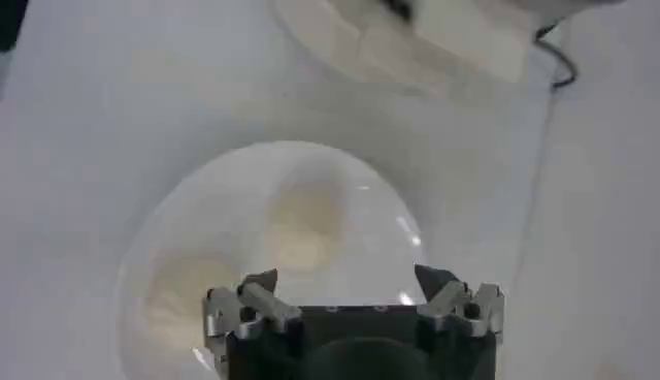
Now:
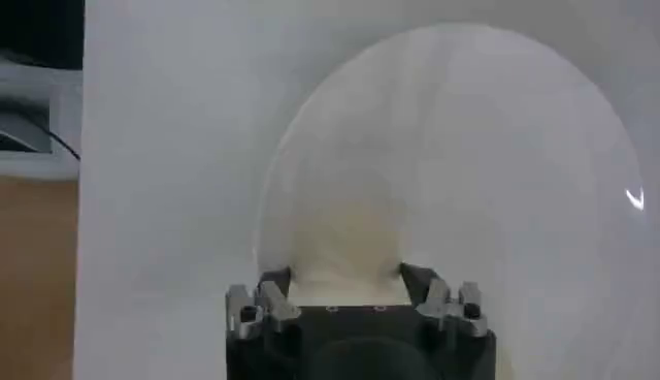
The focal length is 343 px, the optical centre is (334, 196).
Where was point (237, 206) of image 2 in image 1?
[111, 245]
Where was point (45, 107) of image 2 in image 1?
out of view
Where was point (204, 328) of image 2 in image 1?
[58, 343]
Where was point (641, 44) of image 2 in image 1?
[447, 174]
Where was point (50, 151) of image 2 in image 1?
out of view
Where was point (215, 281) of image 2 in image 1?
[77, 304]
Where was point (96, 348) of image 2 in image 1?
out of view
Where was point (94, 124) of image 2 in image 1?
out of view
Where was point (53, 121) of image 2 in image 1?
out of view
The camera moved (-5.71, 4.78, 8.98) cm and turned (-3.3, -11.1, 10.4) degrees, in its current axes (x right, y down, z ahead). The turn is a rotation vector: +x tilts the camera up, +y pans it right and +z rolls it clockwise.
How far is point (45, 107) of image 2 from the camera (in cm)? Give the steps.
Match in image 1: out of view, so can't triangulate
Depth ≈ 66.2 cm
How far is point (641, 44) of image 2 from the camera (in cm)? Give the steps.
Match in image 1: (447, 174)
Lens distortion: small
With the camera's turn undone = (447, 174) rotated by (3.3, 11.1, -10.4) degrees = (519, 123)
Shift in x = 519 - 641 = -122 px
Pixels from centre = 519 - 334 = 185 px
Depth = (focal length · move right - pixels from centre · move ahead) / shift = (343 · (-5.71) - 185 · 8.98) / (-122) = (-1958.53 - 1661.3) / (-122) = -3619.83 / (-122) = 29.7 cm
